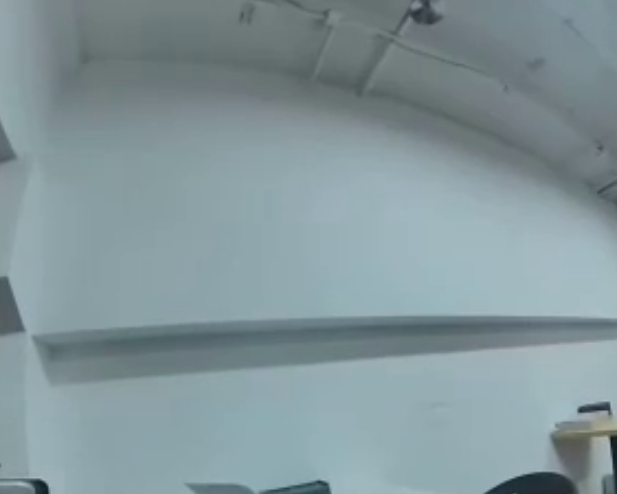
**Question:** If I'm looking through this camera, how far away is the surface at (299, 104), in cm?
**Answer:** Approx. 198.9 cm

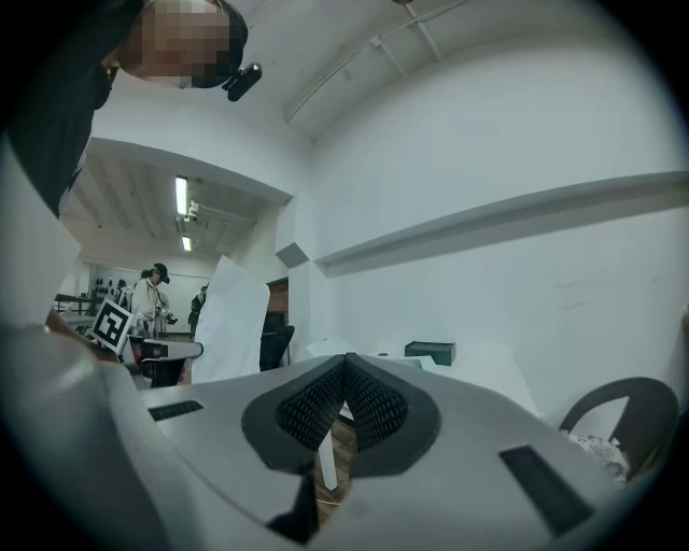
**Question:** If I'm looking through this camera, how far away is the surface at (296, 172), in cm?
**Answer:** Approx. 151.1 cm

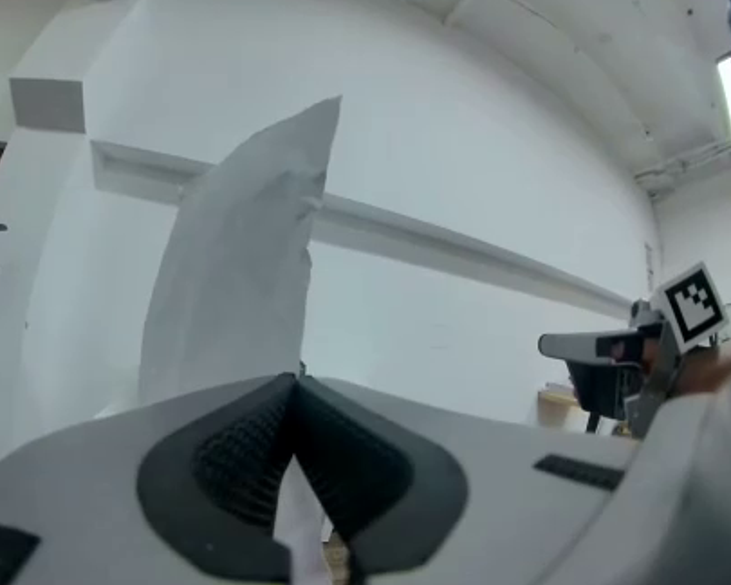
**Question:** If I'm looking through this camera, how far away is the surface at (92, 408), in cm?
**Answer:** Approx. 69.8 cm

